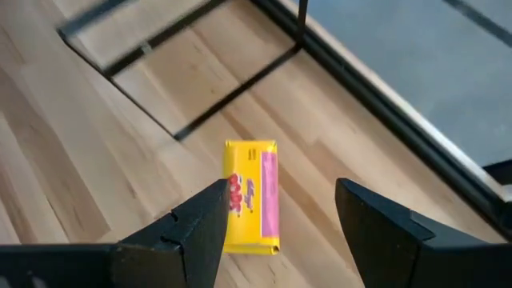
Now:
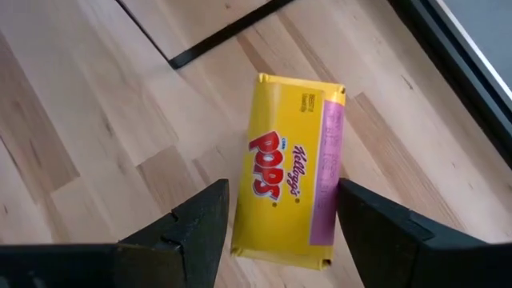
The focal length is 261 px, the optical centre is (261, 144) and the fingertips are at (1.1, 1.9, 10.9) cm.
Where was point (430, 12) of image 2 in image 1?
[357, 80]
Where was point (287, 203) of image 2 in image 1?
[245, 213]
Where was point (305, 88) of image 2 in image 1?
[250, 146]
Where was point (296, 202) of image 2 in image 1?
[251, 212]
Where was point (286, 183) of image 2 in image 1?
[244, 202]
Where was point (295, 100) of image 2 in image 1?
[245, 153]
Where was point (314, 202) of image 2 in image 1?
[261, 211]
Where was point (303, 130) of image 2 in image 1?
[251, 169]
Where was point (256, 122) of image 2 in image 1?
[225, 169]
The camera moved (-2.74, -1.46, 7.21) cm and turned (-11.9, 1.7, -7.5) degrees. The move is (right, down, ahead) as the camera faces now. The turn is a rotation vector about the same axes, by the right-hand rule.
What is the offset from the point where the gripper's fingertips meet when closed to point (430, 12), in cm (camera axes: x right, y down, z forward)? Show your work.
Match in image 1: (357, 80)
Lens distortion: small
Corrected for the turn = (357, 80) rotated by (11.9, -1.7, 7.5) degrees = (366, 34)
Parallax in x = 366 - 430 = -64 px
Pixels from centre = 366 - 261 = 105 px
Depth = (focal length · move right - pixels from centre · move ahead) / parallax = (261 · (-2.74) - 105 · 7.21) / (-64) = (-715.14 - 757.05) / (-64) = -1472.19 / (-64) = 23.0 cm
Right of the camera ≈ 15.2 cm
Down from the camera ≈ -11.8 cm
From the fingertips = (right, down, depth) - fingertips = (15.2, -11.8, 23.0) - (1.1, 1.9, 10.9) = (14.1, -13.7, 12.1) cm
Would the fingertips close on that exact spot? no
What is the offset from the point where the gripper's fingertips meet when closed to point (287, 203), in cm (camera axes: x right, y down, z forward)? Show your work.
Match in image 1: (245, 213)
Lens distortion: small
Corrected for the turn = (245, 213) rotated by (11.9, -1.7, 7.5) degrees = (233, 154)
Parallax in x = 233 - 287 = -54 px
Pixels from centre = 233 - 261 = -28 px
Depth = (focal length · move right - pixels from centre · move ahead) / parallax = (261 · (-2.74) - (-28) · 7.21) / (-54) = (-715.14 - (-201.88)) / (-54) = -513.26 / (-54) = 9.5 cm
Right of the camera = (x - centre x) · depth / focal length = (287 - 261) · 9.5 / 261 = 0.9 cm
Down from the camera = (y - centre y) · depth / focal length = (203 - 144) · 9.5 / 261 = 2.1 cm
From the fingertips = (right, down, depth) - fingertips = (0.9, 2.1, 9.5) - (1.1, 1.9, 10.9) = (-0.2, 0.2, -1.4) cm
Would the fingertips close on that exact spot? yes
